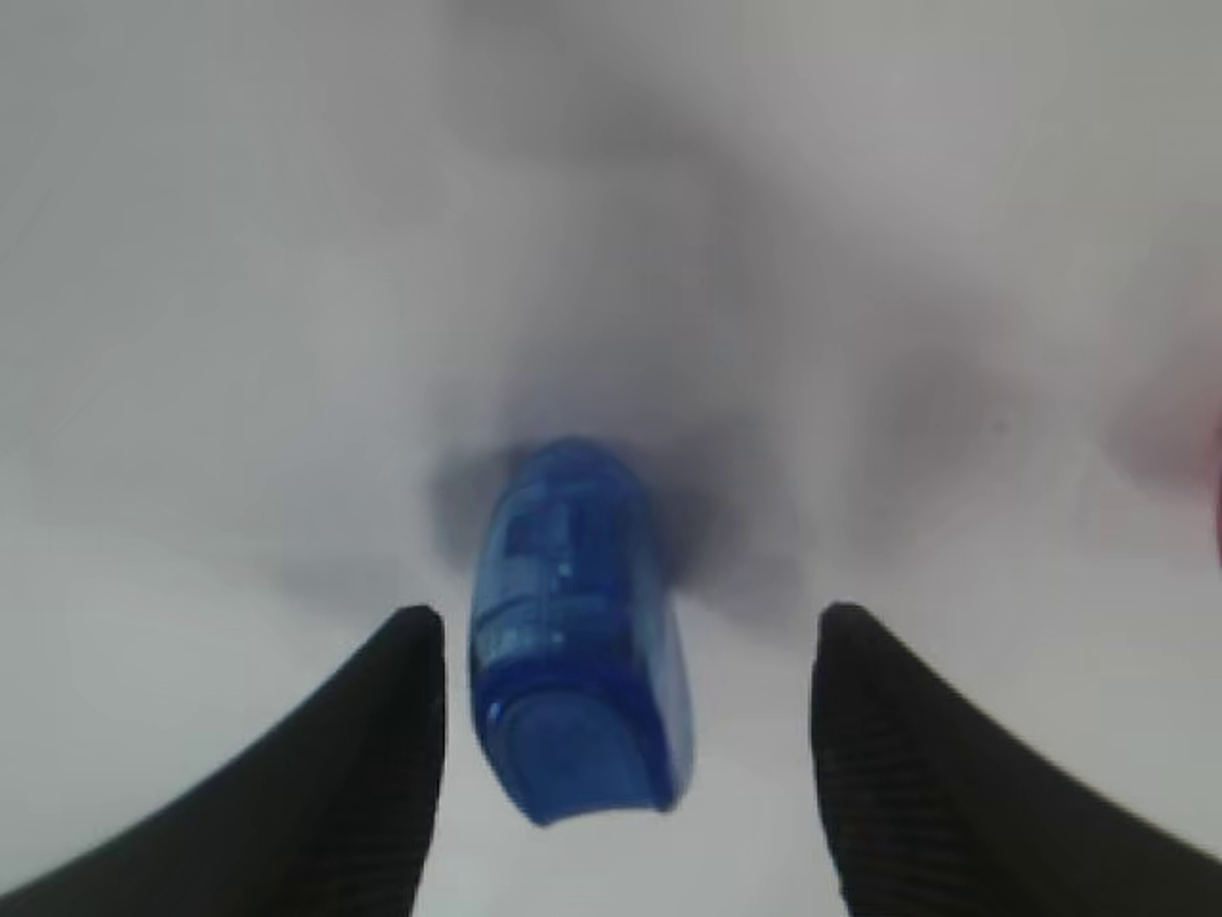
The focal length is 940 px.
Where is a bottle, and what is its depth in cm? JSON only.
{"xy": [579, 679], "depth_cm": 8.6}
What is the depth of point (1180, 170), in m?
0.095
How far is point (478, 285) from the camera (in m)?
0.103
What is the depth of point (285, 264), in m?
0.102
